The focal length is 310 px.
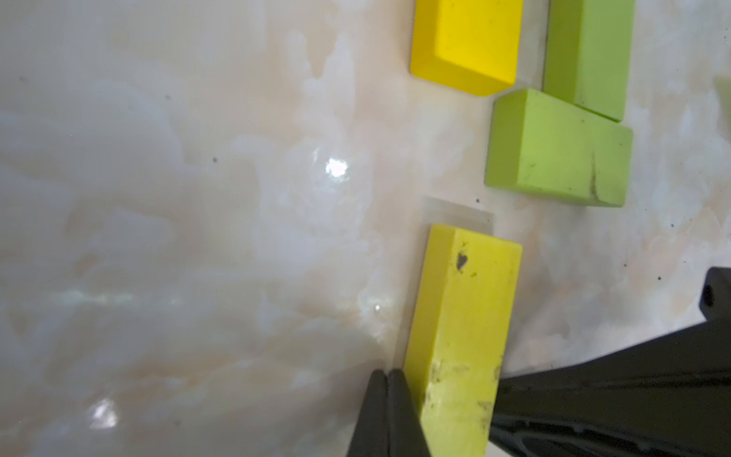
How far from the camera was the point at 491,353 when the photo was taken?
0.10 meters

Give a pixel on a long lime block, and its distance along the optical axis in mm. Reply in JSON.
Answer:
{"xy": [591, 28], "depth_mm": 102}

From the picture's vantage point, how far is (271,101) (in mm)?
82

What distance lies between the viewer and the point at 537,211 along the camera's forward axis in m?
0.12

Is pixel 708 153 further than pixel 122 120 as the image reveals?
Yes

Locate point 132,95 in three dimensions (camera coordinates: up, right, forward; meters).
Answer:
(0.028, -0.051, 0.072)

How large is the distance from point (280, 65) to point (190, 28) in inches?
0.81

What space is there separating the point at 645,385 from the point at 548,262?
4.9 cm

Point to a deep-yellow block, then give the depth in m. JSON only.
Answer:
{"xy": [468, 13], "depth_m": 0.083}

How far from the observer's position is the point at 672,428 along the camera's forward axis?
7.5cm

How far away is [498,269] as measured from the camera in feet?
0.30

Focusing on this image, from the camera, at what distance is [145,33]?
7.1 cm

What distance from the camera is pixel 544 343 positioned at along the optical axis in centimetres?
12.8

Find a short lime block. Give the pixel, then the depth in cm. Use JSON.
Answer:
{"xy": [560, 148], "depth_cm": 10.1}

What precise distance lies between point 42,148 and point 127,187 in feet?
0.05

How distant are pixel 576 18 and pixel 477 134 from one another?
53 millimetres

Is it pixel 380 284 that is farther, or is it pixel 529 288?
pixel 529 288

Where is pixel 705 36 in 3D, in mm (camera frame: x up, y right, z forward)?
(100, 189, 153)

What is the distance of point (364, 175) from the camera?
0.09 meters

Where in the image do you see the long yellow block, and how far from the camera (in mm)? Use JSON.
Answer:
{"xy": [463, 327], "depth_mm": 90}

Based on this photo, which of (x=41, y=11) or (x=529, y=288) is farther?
(x=529, y=288)
